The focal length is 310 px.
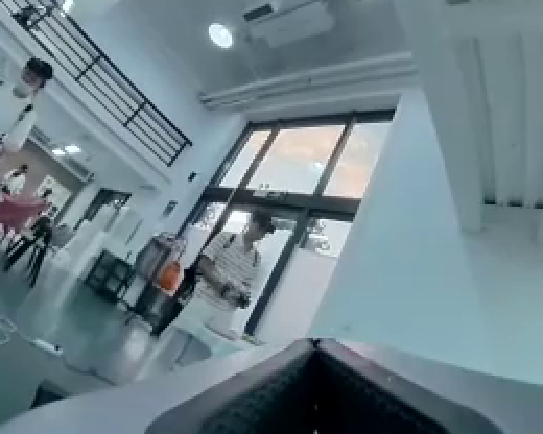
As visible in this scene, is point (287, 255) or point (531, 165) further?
point (287, 255)

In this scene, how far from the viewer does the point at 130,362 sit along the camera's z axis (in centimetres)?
315.8

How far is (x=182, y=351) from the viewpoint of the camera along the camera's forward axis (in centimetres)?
198.4

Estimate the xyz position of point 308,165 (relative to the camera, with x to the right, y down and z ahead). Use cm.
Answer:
(57.8, -82.1, 499.3)

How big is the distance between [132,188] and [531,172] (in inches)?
262.84

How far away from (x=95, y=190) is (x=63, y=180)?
2.284 ft

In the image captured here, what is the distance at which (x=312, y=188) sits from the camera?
185.20 inches

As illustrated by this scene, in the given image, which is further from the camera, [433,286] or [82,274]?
[82,274]

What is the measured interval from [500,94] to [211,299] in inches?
103.47

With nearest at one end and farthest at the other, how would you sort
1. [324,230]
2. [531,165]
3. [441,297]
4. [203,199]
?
[531,165], [441,297], [324,230], [203,199]

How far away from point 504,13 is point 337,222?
3.194m

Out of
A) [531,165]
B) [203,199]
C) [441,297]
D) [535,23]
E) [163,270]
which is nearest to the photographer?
[535,23]

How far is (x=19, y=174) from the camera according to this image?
172.15 inches

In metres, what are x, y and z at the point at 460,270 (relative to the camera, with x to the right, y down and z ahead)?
(1.860, 0.564, 2.811)

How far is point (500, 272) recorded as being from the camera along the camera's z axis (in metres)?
2.596

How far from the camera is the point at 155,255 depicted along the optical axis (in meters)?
5.233

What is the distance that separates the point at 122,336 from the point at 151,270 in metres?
1.476

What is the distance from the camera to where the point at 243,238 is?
2.747 metres

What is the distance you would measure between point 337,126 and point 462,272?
3.274 meters

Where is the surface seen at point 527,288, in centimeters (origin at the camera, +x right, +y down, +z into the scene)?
(235.6, 73.0, 238.9)

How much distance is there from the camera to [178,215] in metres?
5.719

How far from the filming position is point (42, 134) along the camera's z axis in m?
4.921

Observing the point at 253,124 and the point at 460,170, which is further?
the point at 253,124
